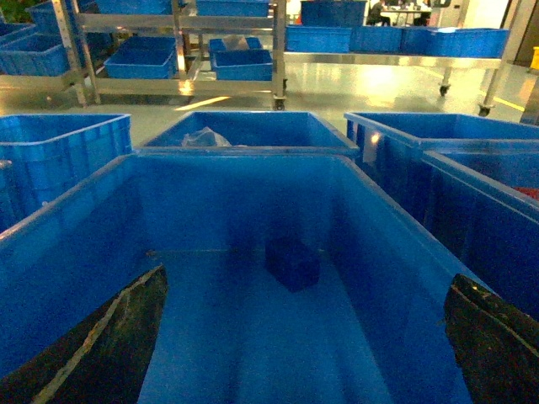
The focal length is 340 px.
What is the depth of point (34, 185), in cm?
57.4
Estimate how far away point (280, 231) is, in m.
0.530
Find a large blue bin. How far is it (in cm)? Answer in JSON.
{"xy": [253, 336], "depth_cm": 38.3}
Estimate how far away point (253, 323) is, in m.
0.400
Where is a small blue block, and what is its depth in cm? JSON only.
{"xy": [292, 260], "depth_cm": 44.0}
